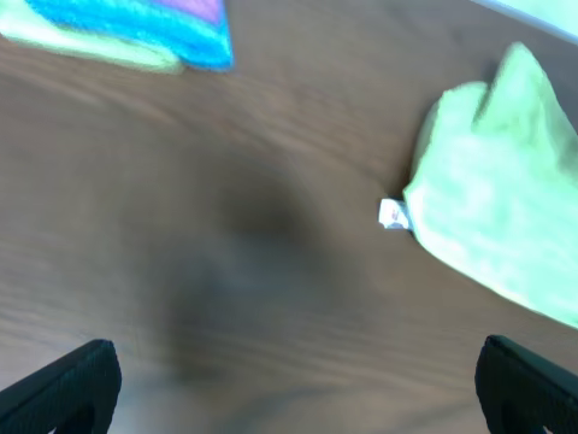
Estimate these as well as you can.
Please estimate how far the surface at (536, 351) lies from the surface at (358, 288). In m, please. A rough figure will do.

about 0.18 meters

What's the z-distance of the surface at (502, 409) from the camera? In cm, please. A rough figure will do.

about 8 centimeters

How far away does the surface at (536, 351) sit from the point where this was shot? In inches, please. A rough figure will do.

about 14 inches

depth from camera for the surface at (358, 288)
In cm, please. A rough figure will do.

about 32 centimeters

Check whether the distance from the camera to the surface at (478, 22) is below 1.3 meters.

yep

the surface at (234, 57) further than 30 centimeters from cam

yep

